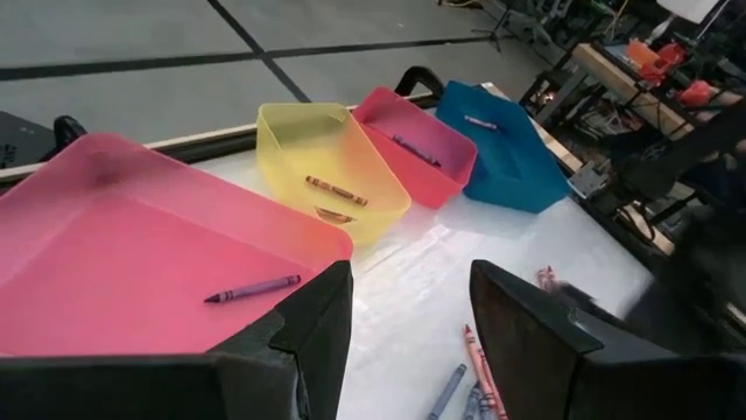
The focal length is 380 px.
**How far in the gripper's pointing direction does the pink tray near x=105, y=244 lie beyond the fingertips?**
21.2 cm forward.

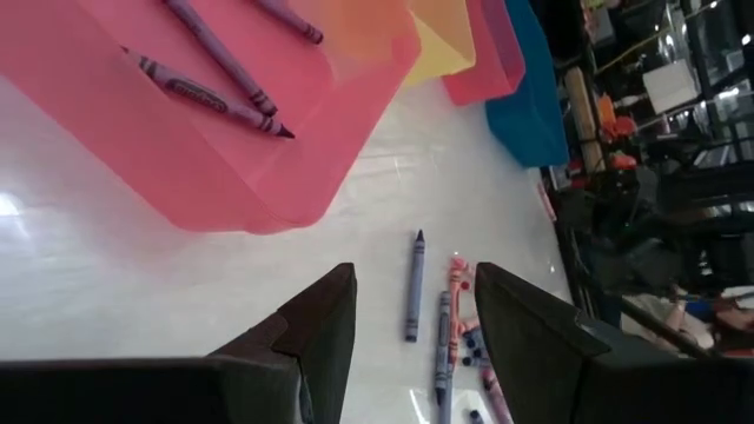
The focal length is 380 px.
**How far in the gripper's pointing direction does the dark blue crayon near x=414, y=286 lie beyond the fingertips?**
16.9 cm forward.

